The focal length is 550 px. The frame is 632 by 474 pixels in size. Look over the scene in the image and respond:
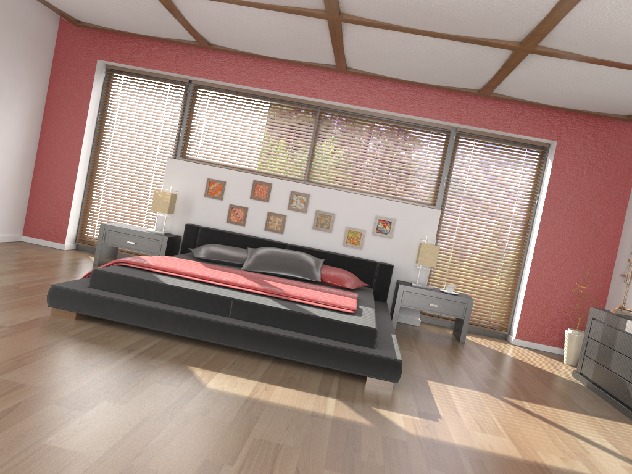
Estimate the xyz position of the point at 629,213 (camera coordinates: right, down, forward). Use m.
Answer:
(3.09, -0.23, 5.40)

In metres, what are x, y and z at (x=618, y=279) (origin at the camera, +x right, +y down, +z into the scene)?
(2.96, 0.42, 5.34)

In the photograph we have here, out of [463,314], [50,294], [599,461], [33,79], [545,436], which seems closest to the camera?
[599,461]

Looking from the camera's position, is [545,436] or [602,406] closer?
[545,436]

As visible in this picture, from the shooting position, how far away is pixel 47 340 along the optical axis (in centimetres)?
287

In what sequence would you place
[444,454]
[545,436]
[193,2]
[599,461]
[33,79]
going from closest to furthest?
[444,454]
[599,461]
[545,436]
[193,2]
[33,79]

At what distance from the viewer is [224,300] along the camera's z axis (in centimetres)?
340

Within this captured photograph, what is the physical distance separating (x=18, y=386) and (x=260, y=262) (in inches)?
108

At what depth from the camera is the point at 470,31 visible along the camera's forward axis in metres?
3.77

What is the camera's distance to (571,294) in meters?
5.53

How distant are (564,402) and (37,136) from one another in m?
5.67

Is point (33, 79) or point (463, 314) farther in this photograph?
point (33, 79)

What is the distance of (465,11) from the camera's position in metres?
3.37

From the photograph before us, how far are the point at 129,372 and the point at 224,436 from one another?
2.45 ft

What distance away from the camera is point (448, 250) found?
5.81 m

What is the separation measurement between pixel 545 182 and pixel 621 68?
183cm

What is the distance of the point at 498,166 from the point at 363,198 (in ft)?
4.91

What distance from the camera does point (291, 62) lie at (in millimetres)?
5472

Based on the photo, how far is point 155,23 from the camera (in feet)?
16.3

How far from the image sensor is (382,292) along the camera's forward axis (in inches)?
213

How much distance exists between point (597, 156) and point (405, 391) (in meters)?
3.64

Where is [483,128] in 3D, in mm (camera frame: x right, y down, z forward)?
(1708, -1104, 5579)

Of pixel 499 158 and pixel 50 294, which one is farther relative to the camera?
pixel 499 158
